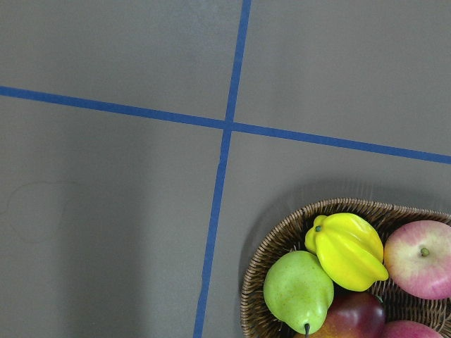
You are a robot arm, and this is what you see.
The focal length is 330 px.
**The green pear: how wide? Write numbers in words.**
seven centimetres

**When you look at this photo, can you tell me which of the two, the green pear or the wicker basket, is positioned farther away from the camera that took it?**
the wicker basket

**From where this photo was taken, how far away is the red apple seen at (417, 250)? Write numbers in words.**
thirty-four centimetres

**What's the straight distance from the red apple seen at (417, 250) over to the green pear seen at (298, 289)? Write numbers in words.**
thirteen centimetres

